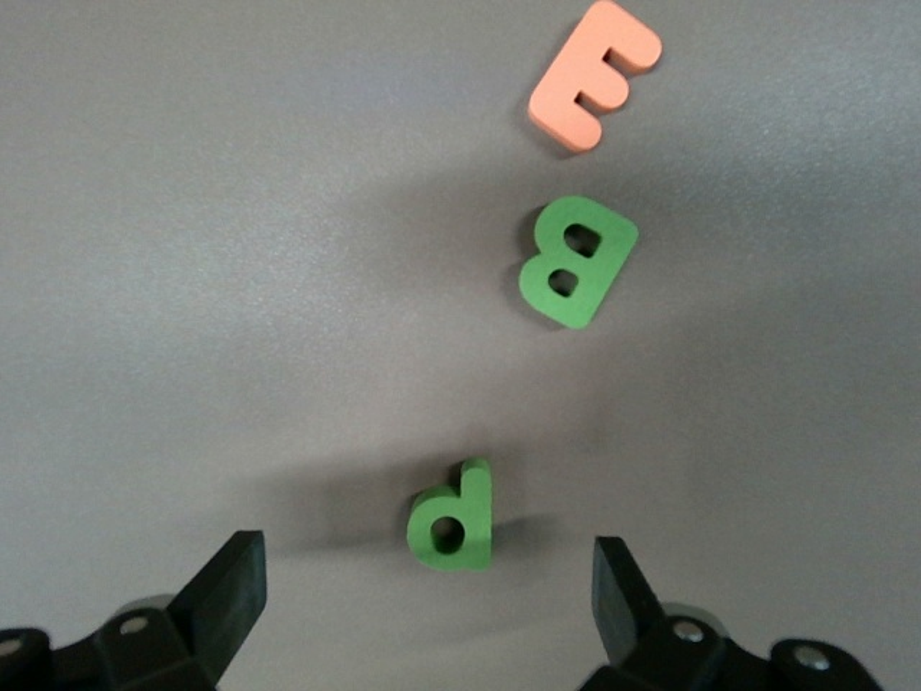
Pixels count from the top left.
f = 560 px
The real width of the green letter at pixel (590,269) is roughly 0.9 in.
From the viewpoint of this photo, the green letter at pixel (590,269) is 5.8 in away.
